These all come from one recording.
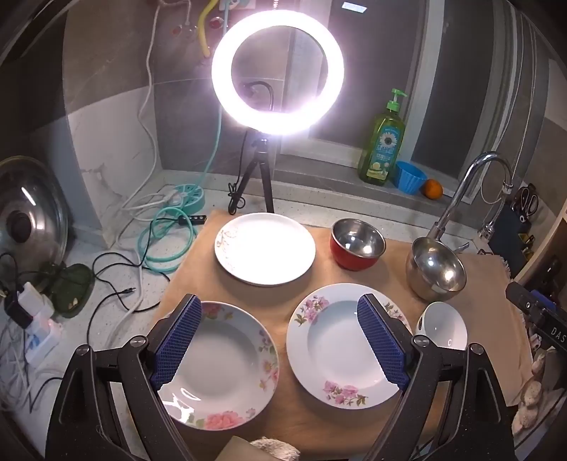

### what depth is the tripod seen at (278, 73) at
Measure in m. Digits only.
0.404

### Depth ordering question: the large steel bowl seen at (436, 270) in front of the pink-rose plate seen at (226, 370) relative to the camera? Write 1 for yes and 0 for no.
0

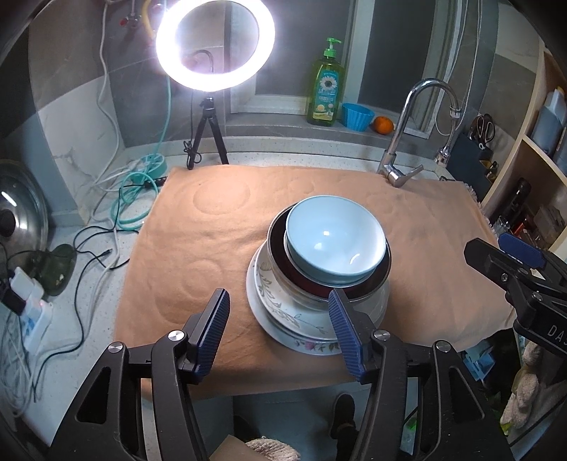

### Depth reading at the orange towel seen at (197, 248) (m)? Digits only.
0.338

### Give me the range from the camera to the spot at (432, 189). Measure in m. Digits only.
0.530

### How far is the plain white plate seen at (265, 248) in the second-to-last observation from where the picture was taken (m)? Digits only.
0.409

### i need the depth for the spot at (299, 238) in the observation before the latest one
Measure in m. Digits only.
0.418

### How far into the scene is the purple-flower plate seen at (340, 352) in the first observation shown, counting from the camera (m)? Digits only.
0.275

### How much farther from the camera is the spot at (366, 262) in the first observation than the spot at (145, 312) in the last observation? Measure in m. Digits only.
0.109

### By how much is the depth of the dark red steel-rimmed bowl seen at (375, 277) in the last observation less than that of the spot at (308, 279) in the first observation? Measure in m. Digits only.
0.162

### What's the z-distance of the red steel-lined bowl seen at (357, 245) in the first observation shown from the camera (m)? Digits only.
0.430

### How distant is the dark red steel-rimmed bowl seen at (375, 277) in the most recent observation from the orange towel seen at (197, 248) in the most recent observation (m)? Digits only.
0.268

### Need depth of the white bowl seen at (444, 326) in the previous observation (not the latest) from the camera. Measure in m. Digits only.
0.284

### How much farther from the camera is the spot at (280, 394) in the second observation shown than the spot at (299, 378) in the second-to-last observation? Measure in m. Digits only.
0.642

